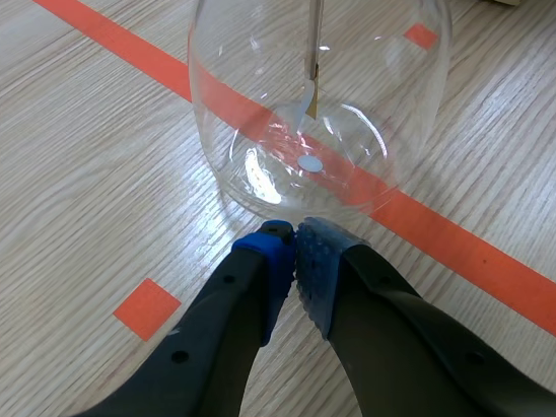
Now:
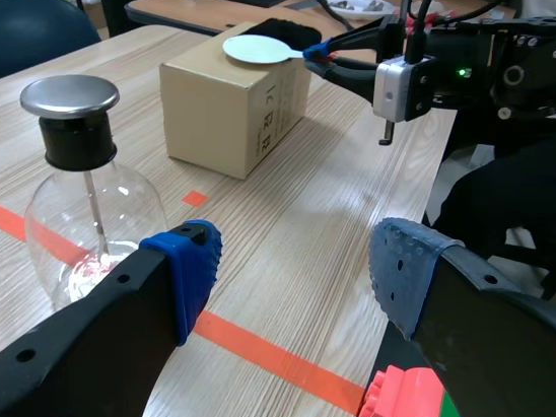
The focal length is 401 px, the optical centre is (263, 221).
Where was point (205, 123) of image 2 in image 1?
out of view
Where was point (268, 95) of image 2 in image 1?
out of view
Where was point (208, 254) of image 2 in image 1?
on the gripper
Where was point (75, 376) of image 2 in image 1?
on the gripper
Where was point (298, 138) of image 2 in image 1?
out of view
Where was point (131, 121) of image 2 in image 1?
out of view
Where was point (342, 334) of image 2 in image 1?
out of view
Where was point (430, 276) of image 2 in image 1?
on the gripper
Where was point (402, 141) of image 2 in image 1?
out of view
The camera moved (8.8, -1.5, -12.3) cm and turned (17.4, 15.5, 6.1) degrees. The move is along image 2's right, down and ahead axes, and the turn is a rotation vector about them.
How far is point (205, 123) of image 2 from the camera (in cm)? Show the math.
Match in image 1: out of view, so can't triangulate
Depth ≈ 39.6 cm
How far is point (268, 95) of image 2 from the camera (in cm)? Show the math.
Match in image 1: out of view, so can't triangulate
Depth ≈ 39.8 cm
